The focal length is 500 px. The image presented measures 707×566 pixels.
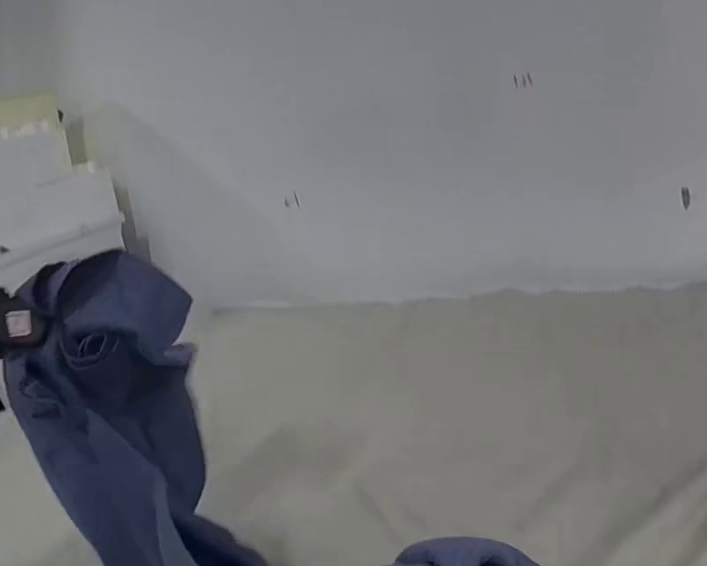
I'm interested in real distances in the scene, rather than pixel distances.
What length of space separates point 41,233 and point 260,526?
4.022ft

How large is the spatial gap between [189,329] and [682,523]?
1154mm

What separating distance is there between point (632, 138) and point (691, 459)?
78.4cm

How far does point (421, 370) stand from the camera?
2.366 feet

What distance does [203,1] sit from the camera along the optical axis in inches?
51.61

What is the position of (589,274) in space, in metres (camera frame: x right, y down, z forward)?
(0.530, -0.030, 1.043)

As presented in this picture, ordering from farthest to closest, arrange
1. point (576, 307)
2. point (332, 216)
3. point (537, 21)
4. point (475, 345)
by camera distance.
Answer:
point (332, 216) → point (537, 21) → point (576, 307) → point (475, 345)

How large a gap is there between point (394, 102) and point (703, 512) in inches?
41.85

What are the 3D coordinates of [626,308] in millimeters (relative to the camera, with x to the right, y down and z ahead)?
(480, 36, 787)

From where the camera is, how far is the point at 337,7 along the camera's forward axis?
1.143 meters

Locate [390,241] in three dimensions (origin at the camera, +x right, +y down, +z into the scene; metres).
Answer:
(0.091, -0.104, 1.249)

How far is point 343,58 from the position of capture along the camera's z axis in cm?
117.4

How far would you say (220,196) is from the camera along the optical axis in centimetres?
146.0

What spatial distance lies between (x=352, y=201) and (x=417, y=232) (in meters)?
0.192

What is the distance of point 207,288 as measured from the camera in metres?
1.587

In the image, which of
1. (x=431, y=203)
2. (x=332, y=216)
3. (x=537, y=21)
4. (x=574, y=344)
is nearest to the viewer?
(x=574, y=344)

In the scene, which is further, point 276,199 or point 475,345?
point 276,199

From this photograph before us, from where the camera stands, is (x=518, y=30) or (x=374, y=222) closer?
(x=518, y=30)

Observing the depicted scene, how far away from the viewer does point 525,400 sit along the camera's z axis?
0.562 m

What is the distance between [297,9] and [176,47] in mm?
442

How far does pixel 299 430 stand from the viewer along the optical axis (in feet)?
2.043

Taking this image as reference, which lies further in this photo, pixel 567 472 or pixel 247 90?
pixel 247 90

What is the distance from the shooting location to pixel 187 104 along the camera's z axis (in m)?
1.430
